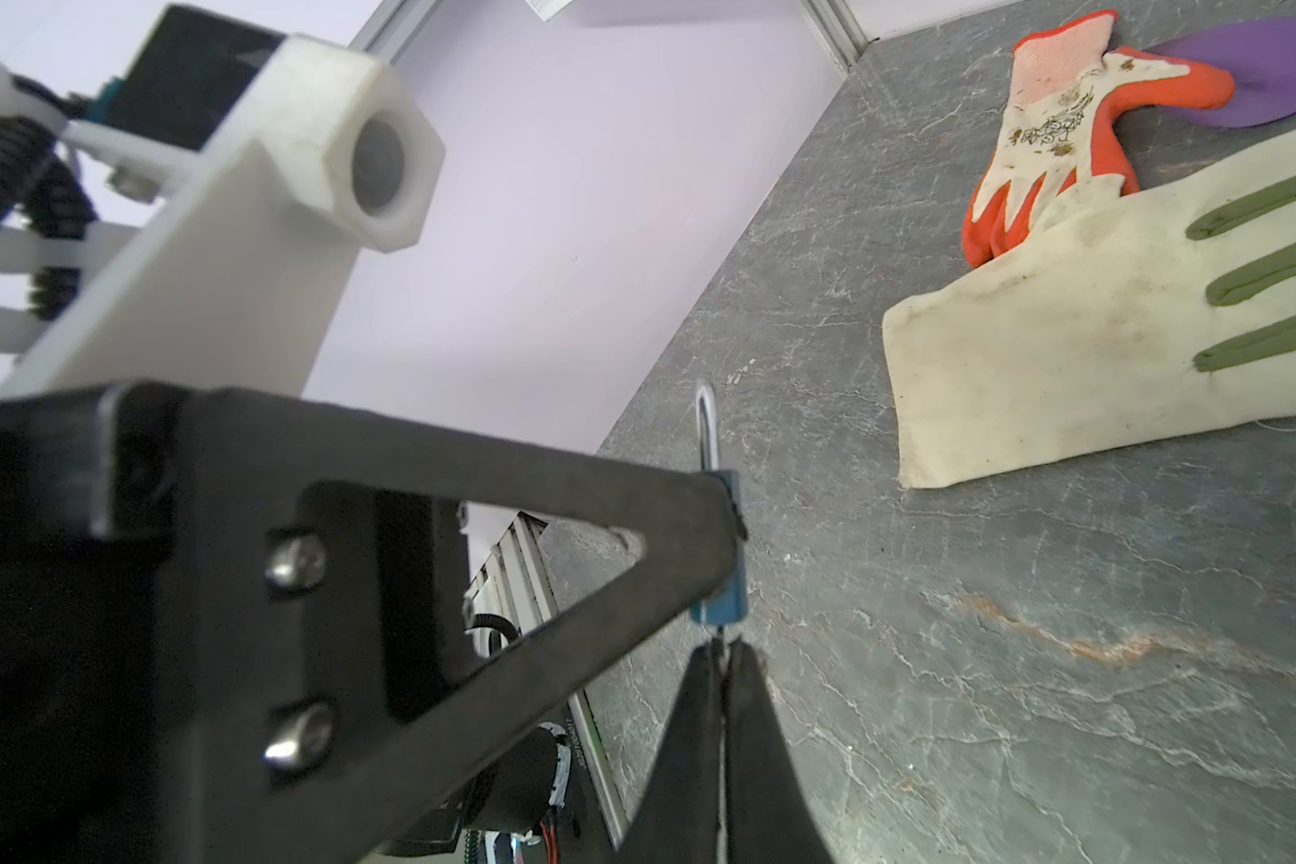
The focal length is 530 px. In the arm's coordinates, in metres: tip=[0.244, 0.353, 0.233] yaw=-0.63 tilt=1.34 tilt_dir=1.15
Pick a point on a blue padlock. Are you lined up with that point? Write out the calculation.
Blue padlock: at (721, 608)
Where the gripper would land, going straight down: (714, 675)
Offset right in the image: about 0.008 m
Offset up in the image: about 0.007 m
Image right, in the arm's axes = (cos(yaw), sin(yaw)) = (cos(-0.63), sin(-0.63)) = (0.808, -0.589)
Image up, in the arm's axes = (-sin(yaw), cos(yaw)) = (0.589, 0.808)
Move = offset right * image right + offset up * image up = 0.008 * (0.808, -0.589) + 0.007 * (0.589, 0.808) = (0.011, 0.001) m
Goal = tip + move = (0.244, 0.353) + (0.011, 0.001) = (0.255, 0.354) m
Length of the move = sqrt(0.011^2 + 0.001^2) = 0.011 m
Lined up (within 0.02 m)? 0.011 < 0.02, so yes
